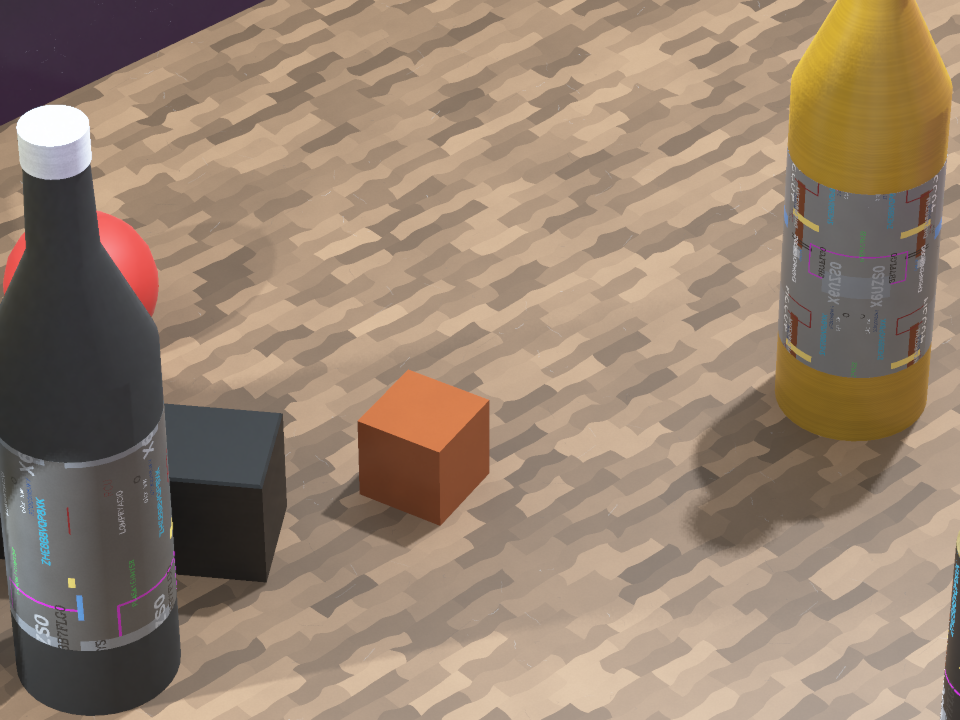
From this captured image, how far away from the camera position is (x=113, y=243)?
1999mm

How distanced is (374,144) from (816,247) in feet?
1.137

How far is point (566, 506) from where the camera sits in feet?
6.378

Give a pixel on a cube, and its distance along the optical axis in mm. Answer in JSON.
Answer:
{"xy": [424, 447], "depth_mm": 1908}

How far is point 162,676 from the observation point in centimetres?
183.8

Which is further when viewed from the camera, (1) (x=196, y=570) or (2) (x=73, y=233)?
(1) (x=196, y=570)

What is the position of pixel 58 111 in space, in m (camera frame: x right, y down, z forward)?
(-0.176, -0.104, 1.681)

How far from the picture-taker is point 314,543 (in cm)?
192.4

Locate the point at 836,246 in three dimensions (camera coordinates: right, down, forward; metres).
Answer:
(0.169, -0.054, 1.911)

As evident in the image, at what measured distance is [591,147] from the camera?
2178 mm

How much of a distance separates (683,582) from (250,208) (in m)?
0.370

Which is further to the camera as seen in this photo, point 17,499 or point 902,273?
point 902,273

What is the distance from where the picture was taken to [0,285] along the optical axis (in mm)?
2084

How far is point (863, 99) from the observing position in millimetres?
1863

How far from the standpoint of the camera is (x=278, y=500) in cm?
191.5

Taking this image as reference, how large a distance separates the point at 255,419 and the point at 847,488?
0.955 feet

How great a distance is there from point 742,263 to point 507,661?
32.8 cm

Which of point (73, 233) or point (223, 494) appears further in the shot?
point (223, 494)
